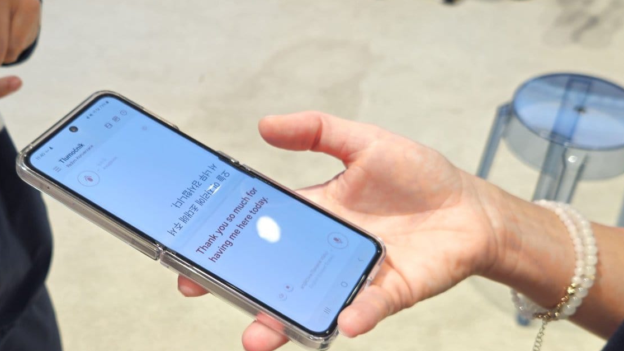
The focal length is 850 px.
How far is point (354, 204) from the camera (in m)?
0.398
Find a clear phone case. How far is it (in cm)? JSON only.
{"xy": [168, 255], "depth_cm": 36.6}
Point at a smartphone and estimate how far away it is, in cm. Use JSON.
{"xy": [206, 215], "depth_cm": 38.4}
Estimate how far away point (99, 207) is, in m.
0.377
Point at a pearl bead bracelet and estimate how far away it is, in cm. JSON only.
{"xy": [575, 285], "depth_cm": 38.2}
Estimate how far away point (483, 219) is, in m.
0.376
